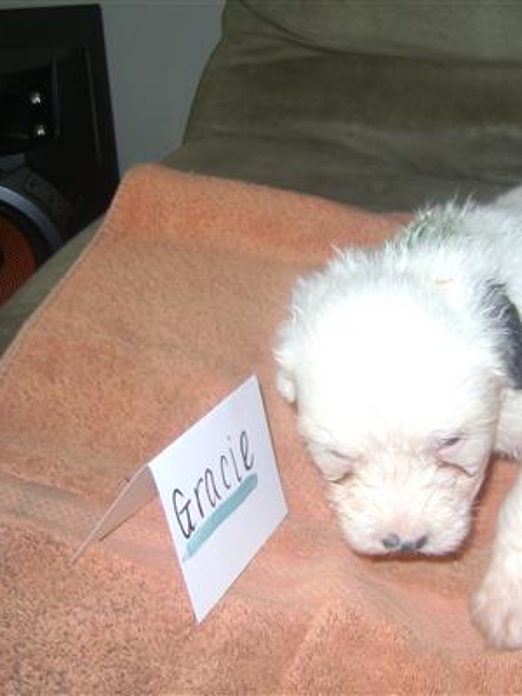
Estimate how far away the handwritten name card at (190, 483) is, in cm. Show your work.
Opposite edges: (254, 376), (198, 621)
Real span ≈ 9.3 cm
Apparent span = √((254 - 198)² + (621 - 376)²) = 251 px
Focal length ≈ 1180 px
Distance from the camera = focal length · real span / apparent span = 1180 · 9.3 / 251 = 43.7 cm
